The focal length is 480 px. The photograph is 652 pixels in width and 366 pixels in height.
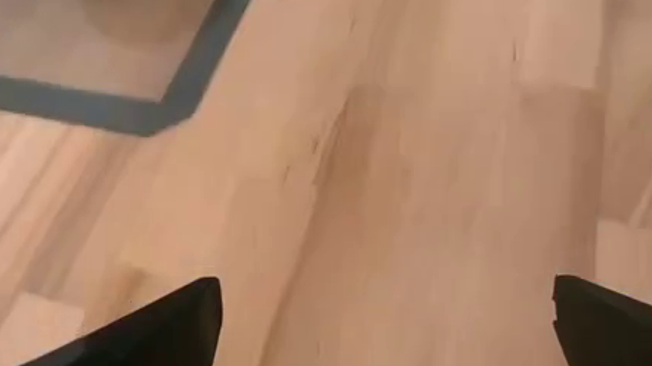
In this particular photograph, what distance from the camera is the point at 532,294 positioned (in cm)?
21.6

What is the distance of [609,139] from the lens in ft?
0.831

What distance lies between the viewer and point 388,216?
0.246m

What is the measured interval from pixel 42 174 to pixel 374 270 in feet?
0.669

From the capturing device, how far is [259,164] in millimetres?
272

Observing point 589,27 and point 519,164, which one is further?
point 589,27

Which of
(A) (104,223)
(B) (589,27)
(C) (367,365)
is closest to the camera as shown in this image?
(C) (367,365)

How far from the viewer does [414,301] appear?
0.221m

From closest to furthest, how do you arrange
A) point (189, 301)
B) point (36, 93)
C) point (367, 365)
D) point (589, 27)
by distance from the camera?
point (189, 301) < point (367, 365) < point (589, 27) < point (36, 93)

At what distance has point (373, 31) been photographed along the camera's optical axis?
314 millimetres

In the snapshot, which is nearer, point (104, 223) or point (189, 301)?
point (189, 301)

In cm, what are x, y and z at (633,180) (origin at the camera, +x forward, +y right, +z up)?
(23.9, 15.9, 0.1)

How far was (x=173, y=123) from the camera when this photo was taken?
11.59 inches

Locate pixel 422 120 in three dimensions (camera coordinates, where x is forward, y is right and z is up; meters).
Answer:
(0.274, 0.055, 0.035)

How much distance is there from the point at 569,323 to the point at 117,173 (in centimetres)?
25.4

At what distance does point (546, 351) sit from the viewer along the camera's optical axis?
202mm

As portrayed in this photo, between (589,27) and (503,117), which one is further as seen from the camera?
(589,27)

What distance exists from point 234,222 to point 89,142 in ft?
0.365

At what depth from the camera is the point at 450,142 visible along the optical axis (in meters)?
0.264

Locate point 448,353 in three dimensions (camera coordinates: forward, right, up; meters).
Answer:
(0.207, 0.055, -0.077)

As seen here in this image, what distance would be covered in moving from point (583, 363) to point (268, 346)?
0.511ft

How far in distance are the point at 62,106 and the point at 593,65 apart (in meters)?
0.327

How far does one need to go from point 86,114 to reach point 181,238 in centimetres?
11.5
